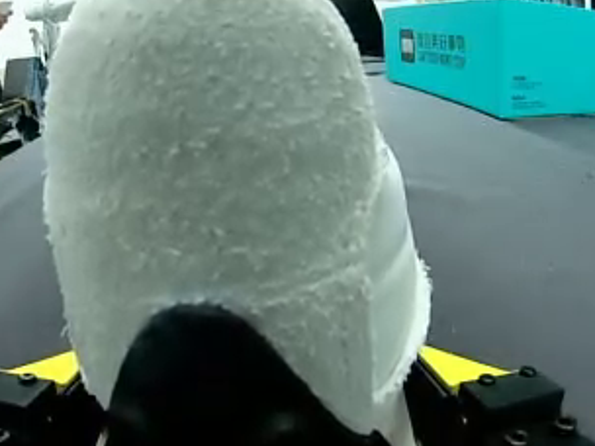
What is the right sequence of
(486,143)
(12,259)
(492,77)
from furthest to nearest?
(492,77)
(486,143)
(12,259)

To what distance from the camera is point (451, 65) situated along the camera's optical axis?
50.1 centimetres

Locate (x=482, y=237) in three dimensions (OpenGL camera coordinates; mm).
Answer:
(98, -8, -203)

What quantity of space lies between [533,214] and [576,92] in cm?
33.5

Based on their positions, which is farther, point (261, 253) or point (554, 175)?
point (554, 175)

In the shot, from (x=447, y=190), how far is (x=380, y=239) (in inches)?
8.20

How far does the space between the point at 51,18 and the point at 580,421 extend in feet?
7.052

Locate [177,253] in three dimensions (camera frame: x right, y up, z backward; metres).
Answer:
(-0.017, -0.004, -0.057)

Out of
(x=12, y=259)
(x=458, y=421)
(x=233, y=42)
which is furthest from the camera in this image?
(x=12, y=259)

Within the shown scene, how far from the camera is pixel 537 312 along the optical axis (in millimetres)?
145

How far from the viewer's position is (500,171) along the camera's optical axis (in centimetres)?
28.4

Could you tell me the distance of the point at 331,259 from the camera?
62 millimetres

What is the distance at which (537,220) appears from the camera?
0.211m

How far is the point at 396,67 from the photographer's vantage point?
0.678m

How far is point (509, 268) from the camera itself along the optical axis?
0.174m

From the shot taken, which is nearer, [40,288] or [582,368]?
[582,368]

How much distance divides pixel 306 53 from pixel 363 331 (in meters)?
0.044

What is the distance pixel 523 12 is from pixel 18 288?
0.517m

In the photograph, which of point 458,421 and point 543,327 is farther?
point 543,327

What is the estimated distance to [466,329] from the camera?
14.4cm

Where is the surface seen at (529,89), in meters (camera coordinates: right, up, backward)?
(0.273, 0.150, -0.405)

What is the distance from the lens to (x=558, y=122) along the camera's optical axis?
1.317 ft

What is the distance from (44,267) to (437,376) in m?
0.213
